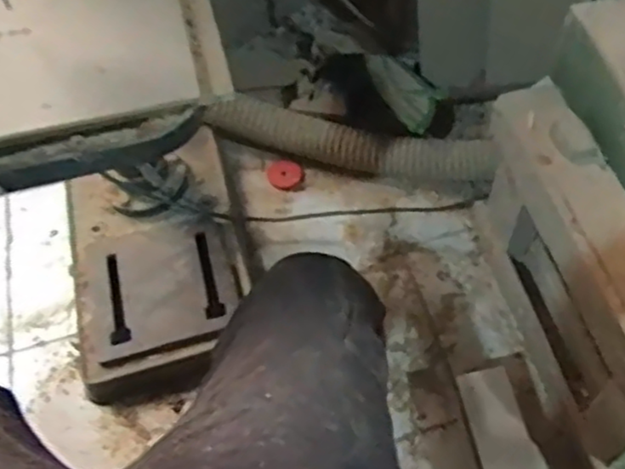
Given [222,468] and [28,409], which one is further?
[28,409]

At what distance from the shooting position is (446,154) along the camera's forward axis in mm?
1163

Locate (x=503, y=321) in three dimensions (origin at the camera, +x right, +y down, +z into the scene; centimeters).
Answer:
(30.4, 13.7, 103.1)

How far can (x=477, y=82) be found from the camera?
1235 millimetres

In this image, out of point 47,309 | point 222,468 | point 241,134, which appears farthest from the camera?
point 241,134

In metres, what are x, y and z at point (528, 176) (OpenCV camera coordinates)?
(0.274, -0.073, 0.818)

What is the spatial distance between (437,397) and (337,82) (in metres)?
0.61

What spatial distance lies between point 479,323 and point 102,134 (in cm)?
64.6

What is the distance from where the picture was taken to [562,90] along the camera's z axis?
82.1 cm

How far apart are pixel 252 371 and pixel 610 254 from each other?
0.38m

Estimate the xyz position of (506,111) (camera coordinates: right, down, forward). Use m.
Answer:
(0.254, -0.160, 0.849)

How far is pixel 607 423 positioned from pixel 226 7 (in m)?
0.98

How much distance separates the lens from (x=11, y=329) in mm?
1089

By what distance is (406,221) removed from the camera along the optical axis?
1.14m

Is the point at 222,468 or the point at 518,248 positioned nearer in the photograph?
the point at 222,468

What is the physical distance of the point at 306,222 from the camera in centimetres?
115.5

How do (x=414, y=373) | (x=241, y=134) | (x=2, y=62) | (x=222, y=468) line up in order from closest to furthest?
1. (x=222, y=468)
2. (x=2, y=62)
3. (x=414, y=373)
4. (x=241, y=134)

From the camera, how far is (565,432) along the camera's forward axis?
86.4cm

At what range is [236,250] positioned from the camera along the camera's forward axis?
1089mm

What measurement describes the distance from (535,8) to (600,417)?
29.36 inches

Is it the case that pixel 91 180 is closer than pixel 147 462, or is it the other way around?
pixel 147 462

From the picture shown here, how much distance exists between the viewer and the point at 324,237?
3.754 feet

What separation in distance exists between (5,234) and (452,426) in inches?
30.39
